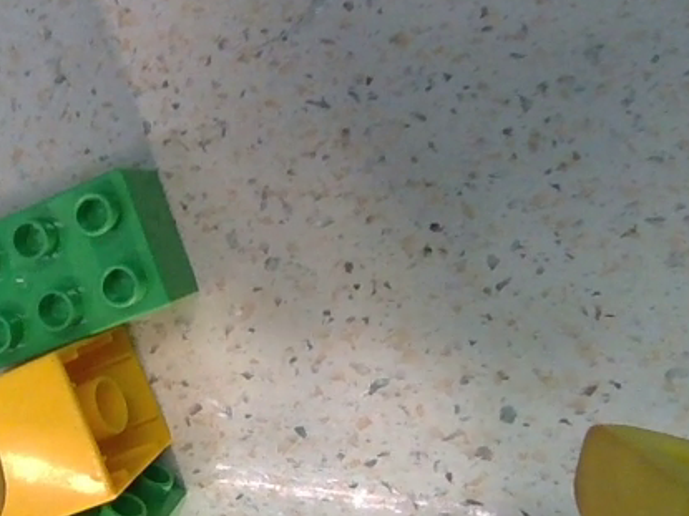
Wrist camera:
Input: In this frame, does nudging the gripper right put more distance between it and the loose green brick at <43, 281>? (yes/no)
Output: Yes.
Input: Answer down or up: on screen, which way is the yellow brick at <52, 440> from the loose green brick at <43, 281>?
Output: Down.
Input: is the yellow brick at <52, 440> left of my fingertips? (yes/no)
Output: Yes.
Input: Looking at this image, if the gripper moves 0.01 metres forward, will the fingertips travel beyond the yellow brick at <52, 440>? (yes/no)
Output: No.
